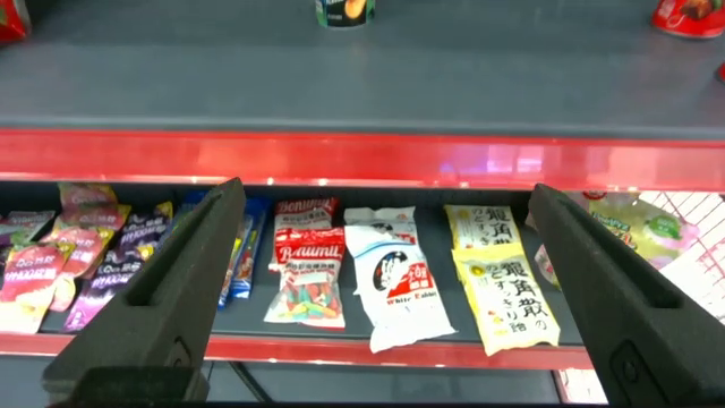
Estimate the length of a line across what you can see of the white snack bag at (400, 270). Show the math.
Actual size ≈ 11.1 cm
Edges: (356, 283), (426, 264)
Size in pixels = √((426 - 356)² + (283 - 264)²) = 73 px
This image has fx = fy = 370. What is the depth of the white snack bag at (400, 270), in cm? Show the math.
Depth = focal length × actual size / size in pixels = 370 × 11.1 / 73 = 56.3 cm
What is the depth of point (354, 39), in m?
0.368
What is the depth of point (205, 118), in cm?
27.2
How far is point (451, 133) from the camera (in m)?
0.265
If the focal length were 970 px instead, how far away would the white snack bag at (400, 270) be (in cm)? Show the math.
Depth = focal length × actual size / size in pixels = 970 × 11.1 / 73 = 147.5 cm
